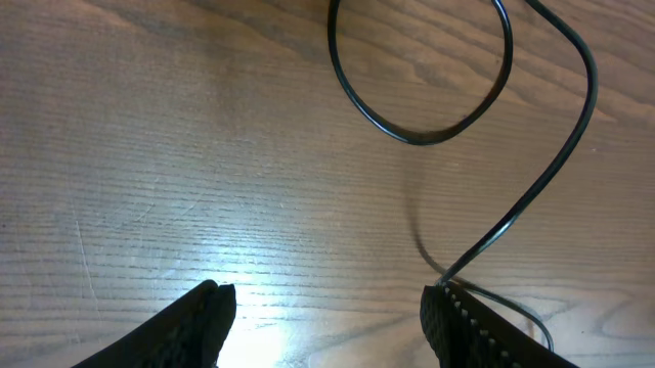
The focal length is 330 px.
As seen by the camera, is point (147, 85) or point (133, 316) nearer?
point (147, 85)

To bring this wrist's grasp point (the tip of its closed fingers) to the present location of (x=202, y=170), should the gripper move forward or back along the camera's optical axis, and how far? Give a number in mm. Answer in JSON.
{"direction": "forward", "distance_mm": 104}

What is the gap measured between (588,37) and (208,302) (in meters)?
0.333

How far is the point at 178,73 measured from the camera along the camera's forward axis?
0.602 feet

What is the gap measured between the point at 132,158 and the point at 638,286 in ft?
1.649

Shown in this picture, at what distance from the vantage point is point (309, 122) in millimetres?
212

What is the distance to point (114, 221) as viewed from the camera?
0.629ft

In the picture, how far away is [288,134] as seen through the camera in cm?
21.0

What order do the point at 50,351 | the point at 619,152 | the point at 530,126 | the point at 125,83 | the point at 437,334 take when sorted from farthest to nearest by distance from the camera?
1. the point at 619,152
2. the point at 530,126
3. the point at 50,351
4. the point at 125,83
5. the point at 437,334

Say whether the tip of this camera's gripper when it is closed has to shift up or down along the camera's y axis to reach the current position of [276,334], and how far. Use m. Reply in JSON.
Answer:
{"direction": "down", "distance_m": 0.076}

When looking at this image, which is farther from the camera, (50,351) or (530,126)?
(530,126)

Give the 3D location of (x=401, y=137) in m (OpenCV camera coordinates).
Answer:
(0.050, -0.033, 0.234)

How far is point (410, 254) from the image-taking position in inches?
10.27

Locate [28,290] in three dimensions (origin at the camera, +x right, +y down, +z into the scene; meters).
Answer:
(-0.171, 0.060, 0.187)

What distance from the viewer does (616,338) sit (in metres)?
0.375

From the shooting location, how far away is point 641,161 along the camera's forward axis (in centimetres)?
31.7

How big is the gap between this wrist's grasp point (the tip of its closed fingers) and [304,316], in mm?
164

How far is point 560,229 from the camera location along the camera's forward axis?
30.6 centimetres

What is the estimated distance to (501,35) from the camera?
239 millimetres

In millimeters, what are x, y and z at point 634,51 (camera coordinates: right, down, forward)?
(259, -114, 281)

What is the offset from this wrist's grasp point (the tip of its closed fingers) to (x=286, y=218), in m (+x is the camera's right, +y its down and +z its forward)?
(-0.029, -0.011, 0.128)

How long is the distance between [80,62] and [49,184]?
6.7cm

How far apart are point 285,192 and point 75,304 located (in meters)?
0.141

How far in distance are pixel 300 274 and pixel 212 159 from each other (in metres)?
0.100

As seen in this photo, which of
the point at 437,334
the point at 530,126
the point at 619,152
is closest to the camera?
the point at 437,334

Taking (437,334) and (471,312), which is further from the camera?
(437,334)

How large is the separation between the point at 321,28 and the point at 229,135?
8.6cm
